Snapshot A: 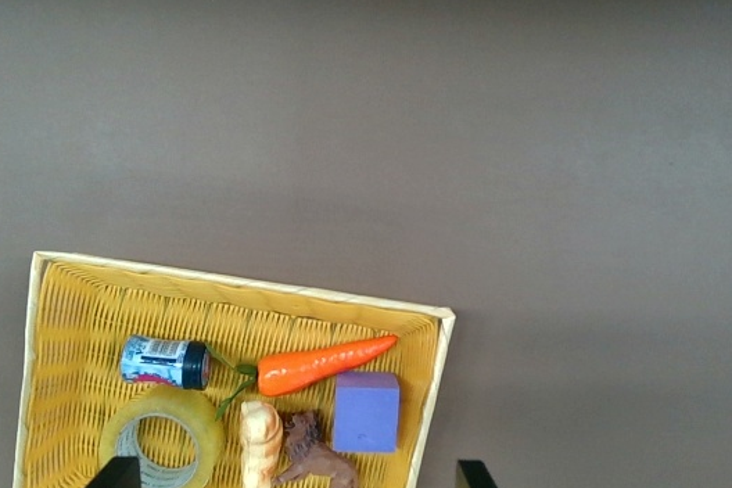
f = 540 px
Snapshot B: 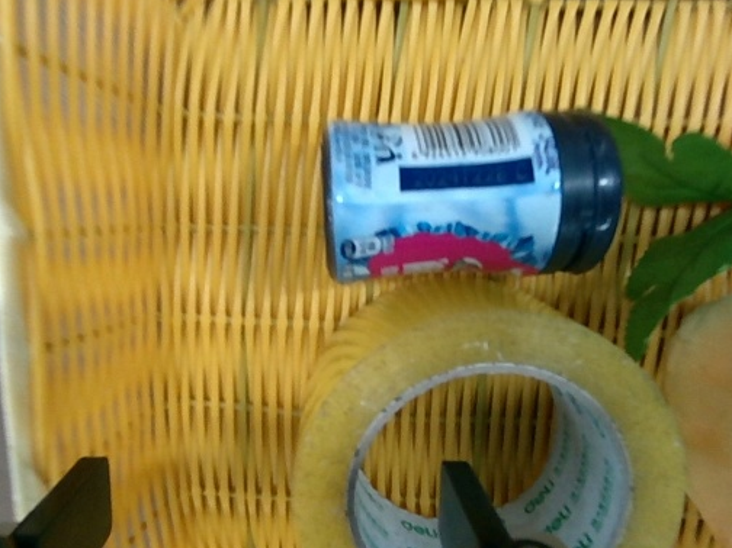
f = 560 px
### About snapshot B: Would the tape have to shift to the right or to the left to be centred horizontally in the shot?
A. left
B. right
A.

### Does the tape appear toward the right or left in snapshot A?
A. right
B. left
B.

